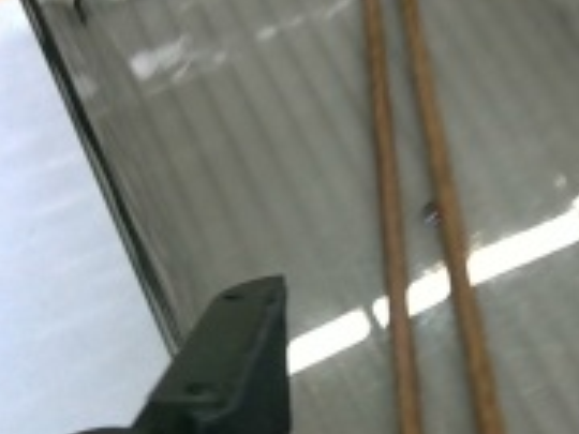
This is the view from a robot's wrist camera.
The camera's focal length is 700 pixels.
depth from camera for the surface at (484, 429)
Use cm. That's 18.6 centimetres.
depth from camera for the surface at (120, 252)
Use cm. That's 22.1 centimetres.
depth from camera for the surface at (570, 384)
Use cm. That's 19.0 centimetres.
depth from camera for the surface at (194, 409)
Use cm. That's 7.1 centimetres.
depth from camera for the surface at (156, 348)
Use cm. That's 20.9 centimetres.
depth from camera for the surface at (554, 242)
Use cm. That's 20.7 centimetres.
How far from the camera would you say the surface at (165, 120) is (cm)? Close to 23.7 centimetres.
